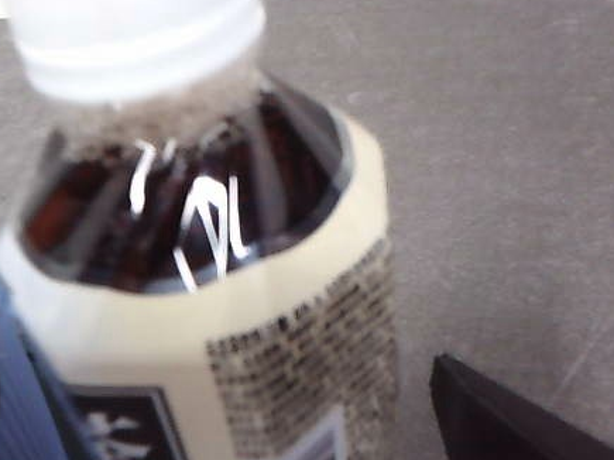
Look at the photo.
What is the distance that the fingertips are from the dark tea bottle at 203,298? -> 46 millimeters
